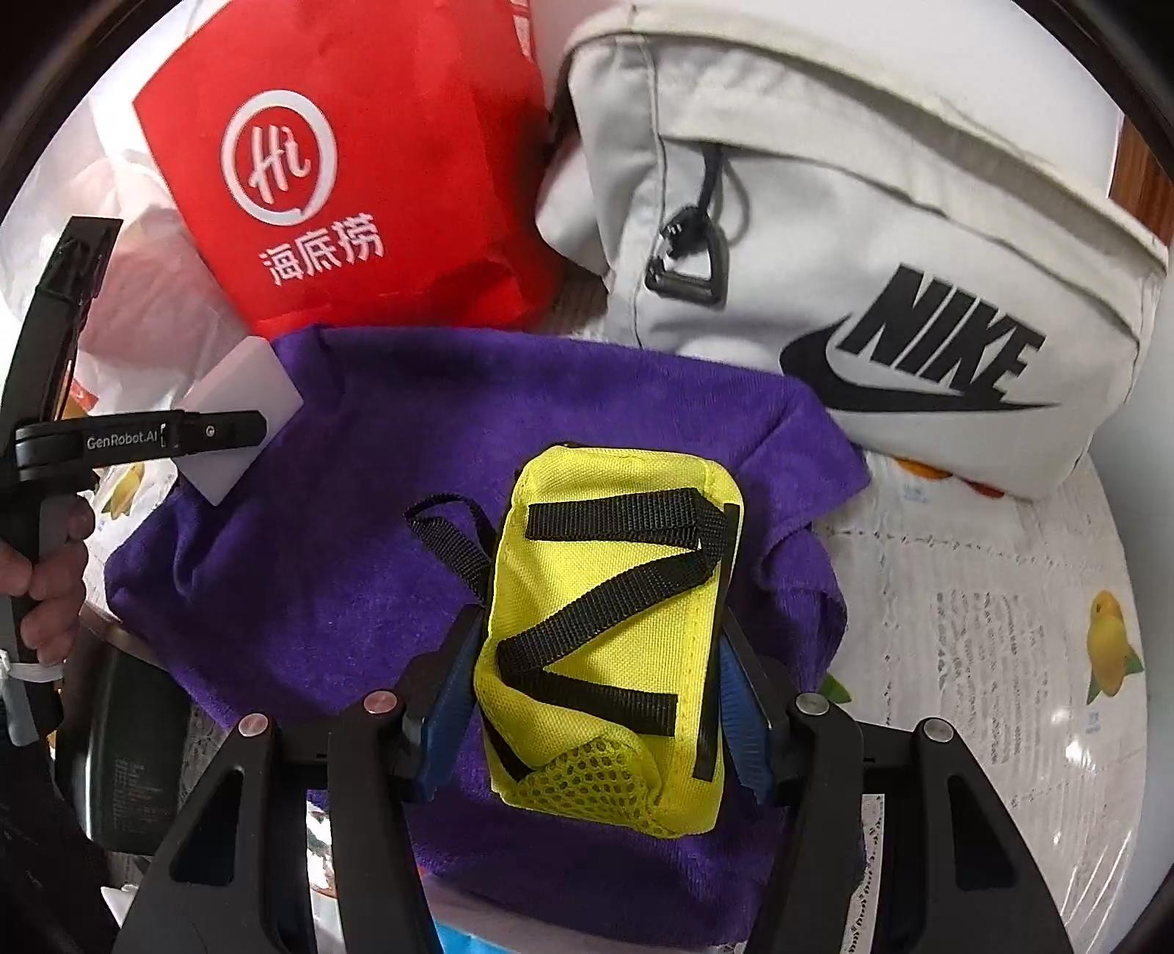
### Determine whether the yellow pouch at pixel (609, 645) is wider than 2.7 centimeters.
Yes.

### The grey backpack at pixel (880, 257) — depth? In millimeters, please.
119 millimeters.

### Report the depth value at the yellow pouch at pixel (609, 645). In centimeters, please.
10.5 centimeters.

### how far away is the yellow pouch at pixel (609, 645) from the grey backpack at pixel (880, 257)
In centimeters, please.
15.5 centimeters.

